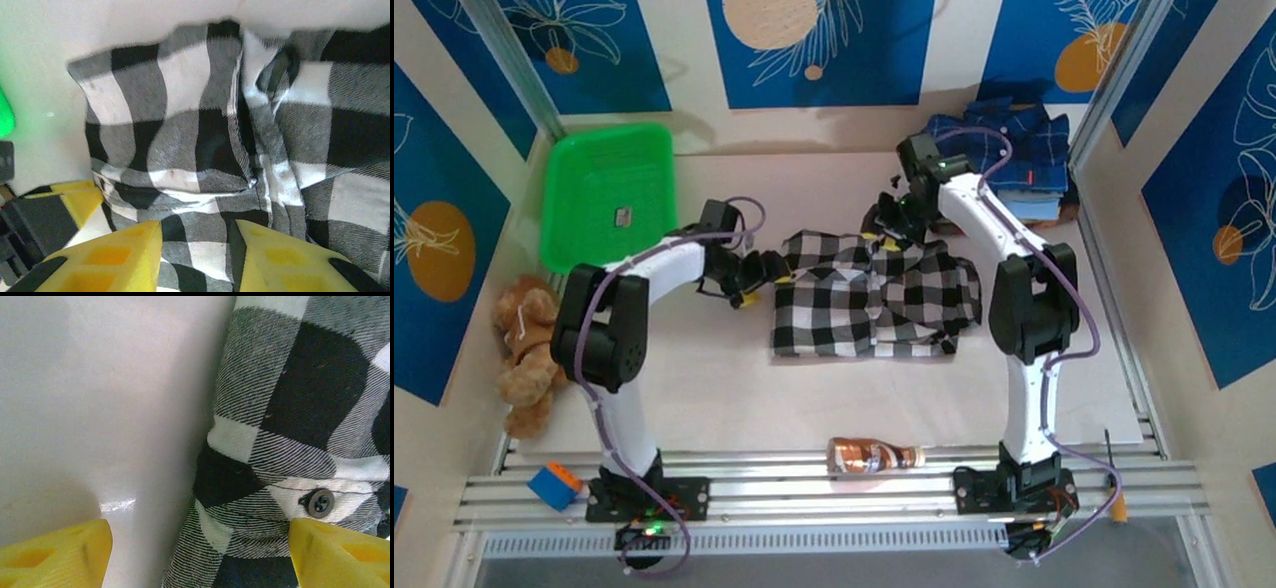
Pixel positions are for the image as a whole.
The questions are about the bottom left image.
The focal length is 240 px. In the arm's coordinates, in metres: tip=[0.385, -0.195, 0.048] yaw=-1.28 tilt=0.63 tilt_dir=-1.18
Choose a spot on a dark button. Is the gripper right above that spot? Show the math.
Dark button: at (321, 503)
Where the gripper would land: (165, 498)
Offset right in the image ≈ 0.043 m
Offset up in the image ≈ 0.008 m, ignoring height (the point only appears below the landing spot because of the viewpoint)
Image right, in the arm's axes = (cos(yaw), sin(yaw)) = (cos(-1.28), sin(-1.28)) = (0.287, -0.958)
Image up, in the arm's axes = (-sin(yaw), cos(yaw)) = (0.958, 0.287)
Move = offset right × image right + offset up × image up = 0.043 × (0.287, -0.958) + 0.008 × (0.958, 0.287) = (0.020, -0.039) m
New position = tip + move = (0.385, -0.195) + (0.020, -0.039) = (0.405, -0.234) m
Length of the move = √(0.020² + (-0.039)²) = 0.044 m
Lined up (within 0.02 m)? 0.044 ≥ 0.02, so no
